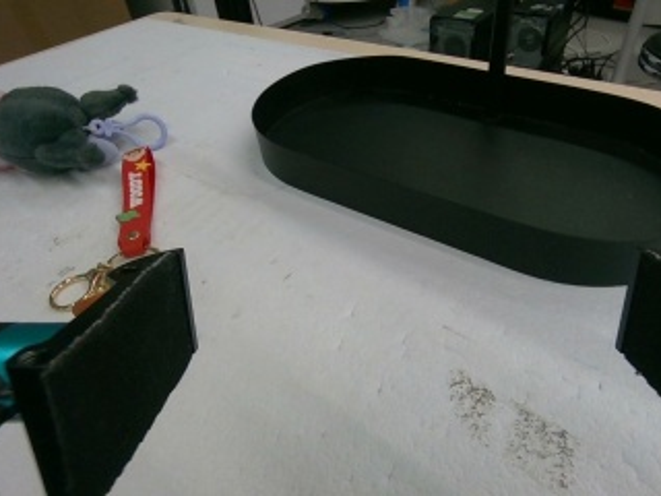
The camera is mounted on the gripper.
the point at <438, 172> observed depth: 28.9 centimetres
viewer distance to the point at <645, 410>: 16.1 centimetres
foreground pick, the point at <434, 362> vs the point at <362, 158>: the point at <434, 362>
camera proximity the point at <432, 168> vs the point at <461, 304>: the point at <461, 304>
spatial distance the point at <428, 135> to the point at <645, 410>: 22.2 centimetres
